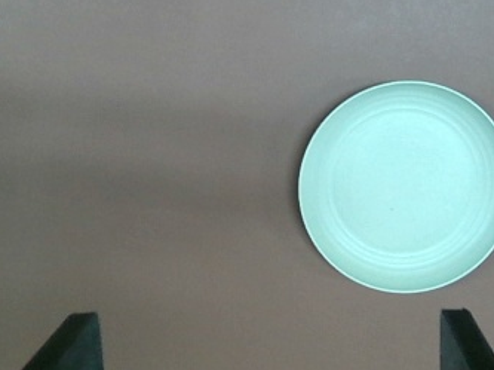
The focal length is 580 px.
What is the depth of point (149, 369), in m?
0.644
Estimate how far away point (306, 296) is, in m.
0.632
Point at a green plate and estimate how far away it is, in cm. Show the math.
Location: (405, 173)
Edges: (407, 82), (407, 291)
Apparent span = 291 - 82 = 209 px
Physical span ≈ 22.2 cm
Distance = focal length × physical span / apparent span = 580 × 22.2 / 209 = 61.6 cm
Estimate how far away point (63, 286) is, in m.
0.634
